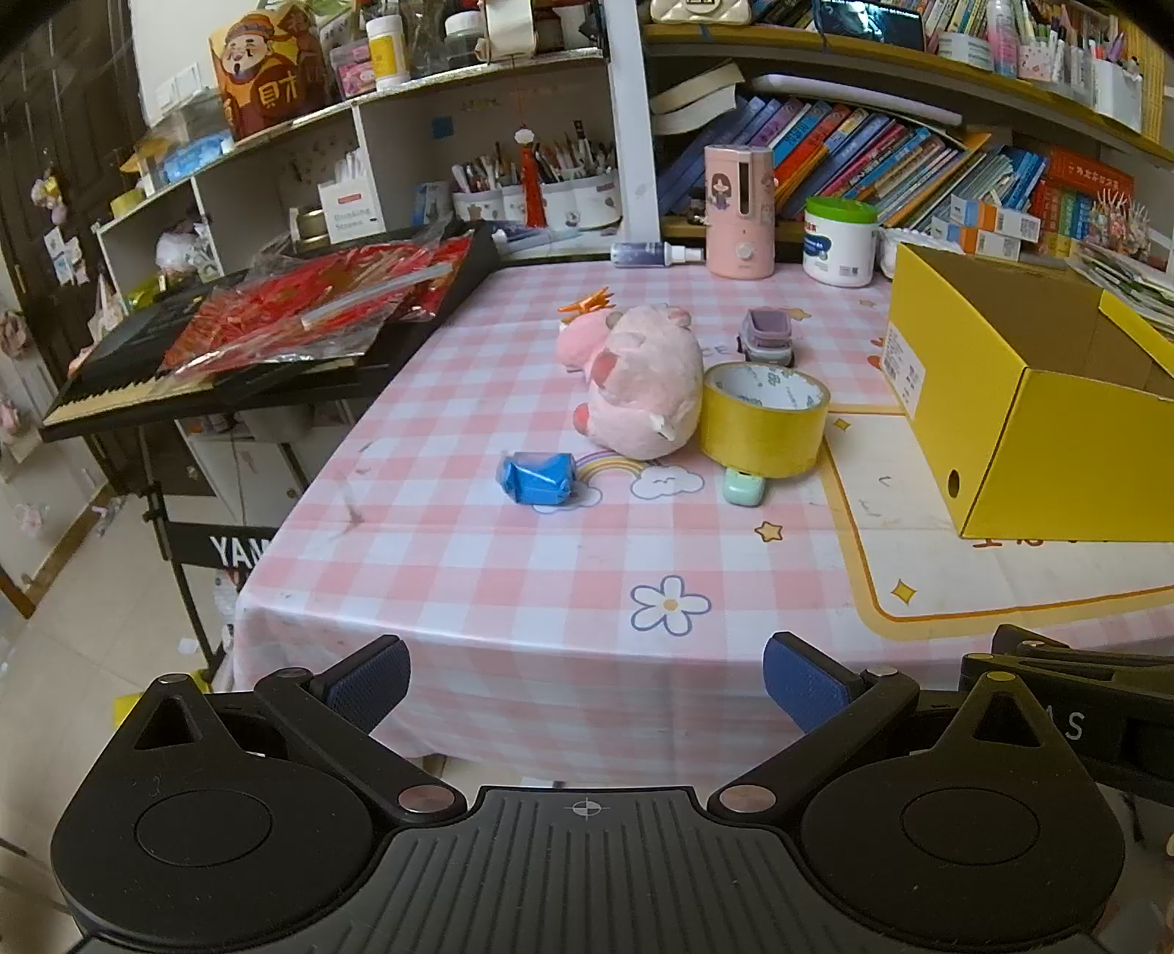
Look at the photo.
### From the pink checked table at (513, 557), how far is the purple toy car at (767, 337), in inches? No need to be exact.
11 inches

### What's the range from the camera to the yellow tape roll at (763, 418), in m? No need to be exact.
0.30 metres

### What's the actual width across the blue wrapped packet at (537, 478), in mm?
33 millimetres

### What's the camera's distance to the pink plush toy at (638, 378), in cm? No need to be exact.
31 centimetres

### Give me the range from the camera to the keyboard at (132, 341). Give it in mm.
722 millimetres

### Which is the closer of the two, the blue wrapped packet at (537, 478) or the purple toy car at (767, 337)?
The blue wrapped packet

